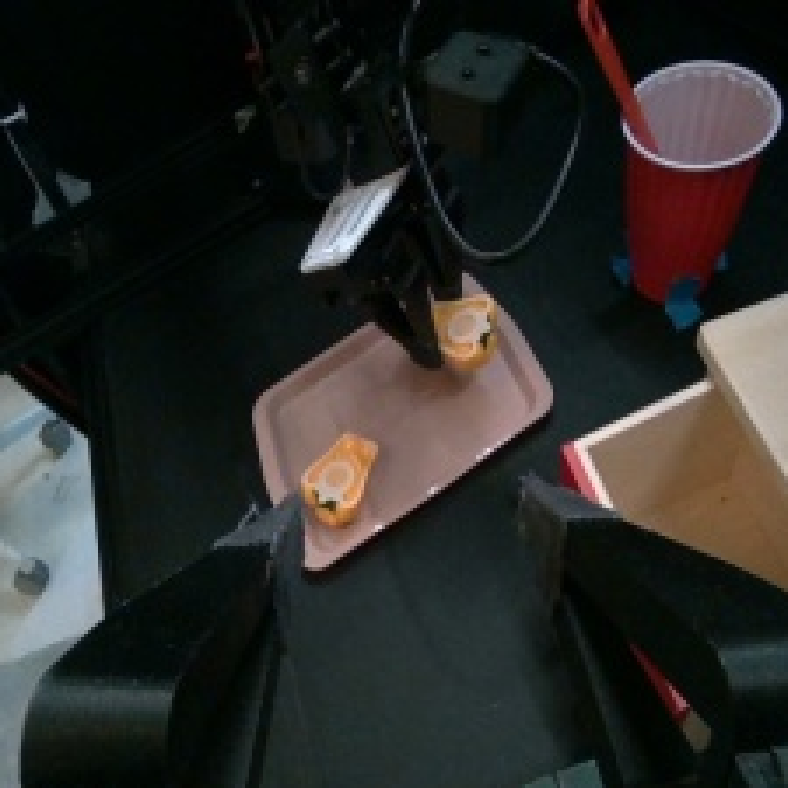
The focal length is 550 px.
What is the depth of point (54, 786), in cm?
6.9
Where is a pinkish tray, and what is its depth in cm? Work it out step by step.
Position in the image: (429, 429)
Edge pixels: (340, 340), (440, 489)
Apparent size = sqrt((440 - 340)**2 + (489 - 340)**2) = 179 px
True size ~ 14.2 cm
Distance = focal length * true size / apparent size = 550 * 14.2 / 179 = 43.6 cm
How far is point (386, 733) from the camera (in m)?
0.316
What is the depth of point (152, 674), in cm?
7.3
